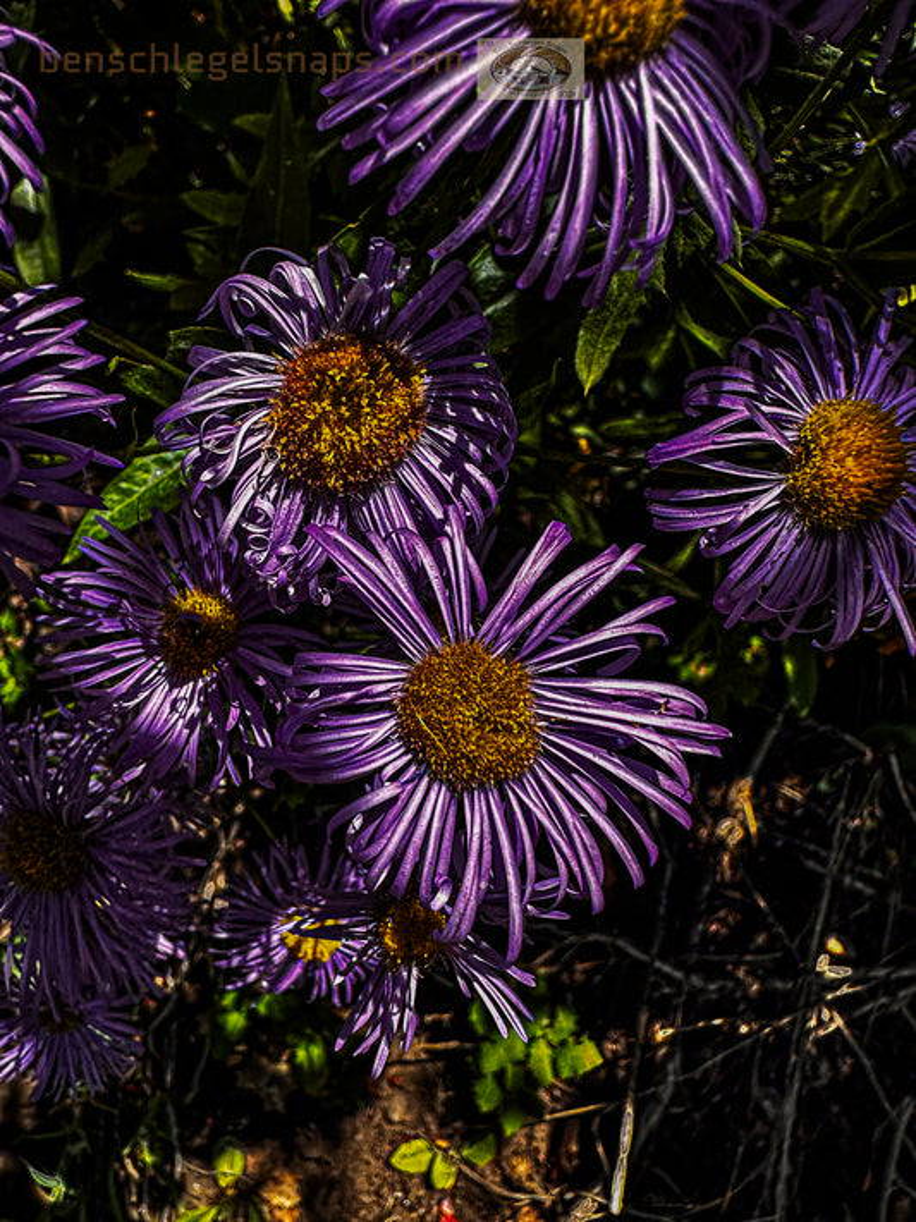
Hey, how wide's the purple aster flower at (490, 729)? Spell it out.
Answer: Four centimetres
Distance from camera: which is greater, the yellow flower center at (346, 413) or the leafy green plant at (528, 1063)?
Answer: The leafy green plant
